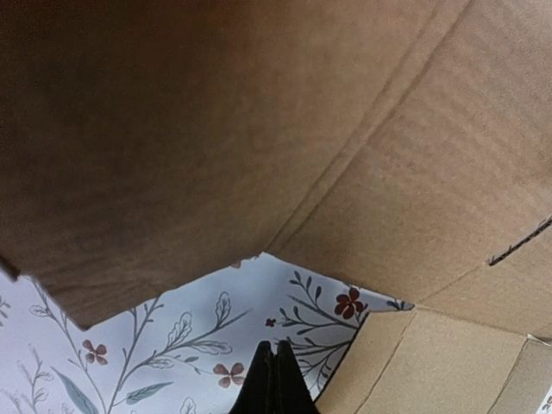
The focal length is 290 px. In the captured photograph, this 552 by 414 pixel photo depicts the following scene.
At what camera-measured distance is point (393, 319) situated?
10.7cm

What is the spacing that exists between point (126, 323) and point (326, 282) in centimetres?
8.4

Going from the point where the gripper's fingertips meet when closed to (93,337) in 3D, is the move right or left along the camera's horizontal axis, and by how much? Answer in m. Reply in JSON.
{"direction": "left", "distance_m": 0.080}

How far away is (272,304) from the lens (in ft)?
0.36

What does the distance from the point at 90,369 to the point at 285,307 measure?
0.10 m

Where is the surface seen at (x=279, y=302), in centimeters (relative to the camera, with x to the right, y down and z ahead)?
(0.2, 3.8, 10.9)

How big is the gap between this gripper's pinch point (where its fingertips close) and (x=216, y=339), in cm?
2.8

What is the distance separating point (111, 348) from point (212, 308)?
5.3 centimetres

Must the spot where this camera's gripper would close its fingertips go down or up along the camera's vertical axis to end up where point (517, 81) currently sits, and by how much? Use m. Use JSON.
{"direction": "up", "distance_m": 0.074}

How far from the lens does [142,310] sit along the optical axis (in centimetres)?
10.6

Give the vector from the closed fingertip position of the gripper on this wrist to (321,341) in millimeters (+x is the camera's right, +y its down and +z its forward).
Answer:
(19, 4, 18)

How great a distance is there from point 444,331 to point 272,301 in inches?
3.08

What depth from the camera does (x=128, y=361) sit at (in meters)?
0.10

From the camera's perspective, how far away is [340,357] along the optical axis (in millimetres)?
111

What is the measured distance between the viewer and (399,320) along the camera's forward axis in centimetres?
10.6

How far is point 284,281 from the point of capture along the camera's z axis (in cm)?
10.9

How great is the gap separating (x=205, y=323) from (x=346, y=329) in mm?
57

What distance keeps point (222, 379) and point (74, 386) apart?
0.08 meters

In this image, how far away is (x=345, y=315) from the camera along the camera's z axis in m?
0.11

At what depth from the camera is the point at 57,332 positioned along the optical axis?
10.3 centimetres

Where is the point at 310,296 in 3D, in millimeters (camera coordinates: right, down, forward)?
(15, 36, 110)

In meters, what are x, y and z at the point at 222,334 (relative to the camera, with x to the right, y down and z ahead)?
(-0.020, 0.052, 0.108)
